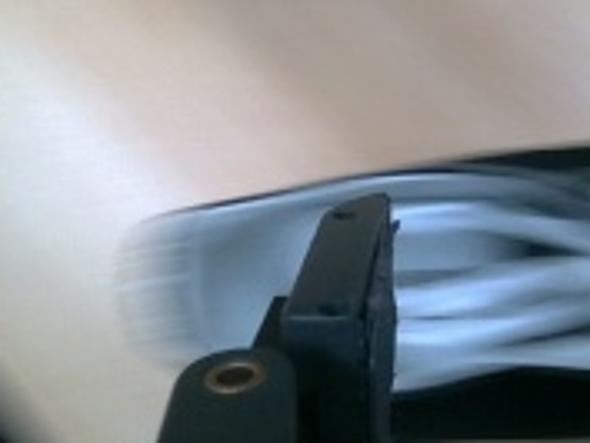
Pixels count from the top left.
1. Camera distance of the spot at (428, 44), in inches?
8.9 inches.
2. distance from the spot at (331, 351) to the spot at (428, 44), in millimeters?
172 millimeters.
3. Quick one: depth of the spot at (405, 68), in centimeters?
22.7 centimeters.
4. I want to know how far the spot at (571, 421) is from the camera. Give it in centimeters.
19.7 centimeters.
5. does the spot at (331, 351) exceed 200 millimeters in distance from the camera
No.
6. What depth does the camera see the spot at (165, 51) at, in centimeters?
25.2 centimeters.
